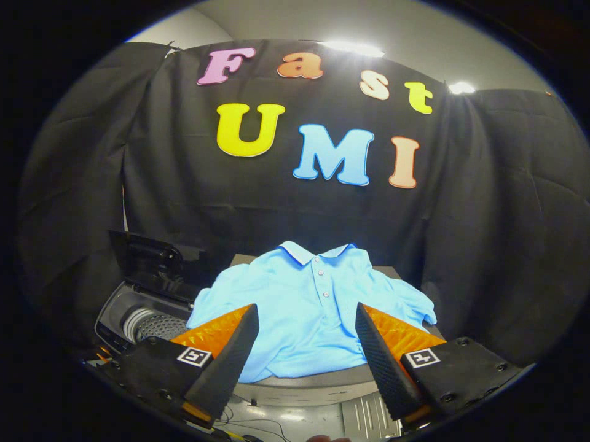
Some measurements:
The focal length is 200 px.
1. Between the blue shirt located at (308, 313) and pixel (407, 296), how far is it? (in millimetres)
186 mm.
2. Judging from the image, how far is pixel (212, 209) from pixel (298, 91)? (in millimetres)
787 mm.
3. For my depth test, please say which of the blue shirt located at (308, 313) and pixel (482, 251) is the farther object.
Pixel (482, 251).
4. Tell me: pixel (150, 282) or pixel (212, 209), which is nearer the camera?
Pixel (150, 282).
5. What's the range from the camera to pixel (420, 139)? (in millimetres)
849 mm.
